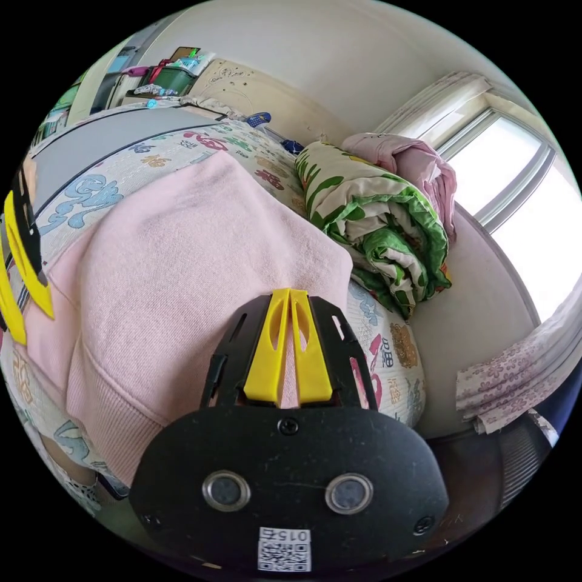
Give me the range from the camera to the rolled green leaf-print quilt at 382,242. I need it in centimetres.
Roughly 45.1 cm.
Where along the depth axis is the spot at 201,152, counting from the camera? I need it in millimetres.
Roughly 439 mm.
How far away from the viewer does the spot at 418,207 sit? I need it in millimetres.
Roughly 381 mm.
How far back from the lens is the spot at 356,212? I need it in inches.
Roughly 16.2 in.
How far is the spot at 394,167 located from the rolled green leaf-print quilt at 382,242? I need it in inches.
Roughly 14.3 in.
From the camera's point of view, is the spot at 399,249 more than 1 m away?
No.
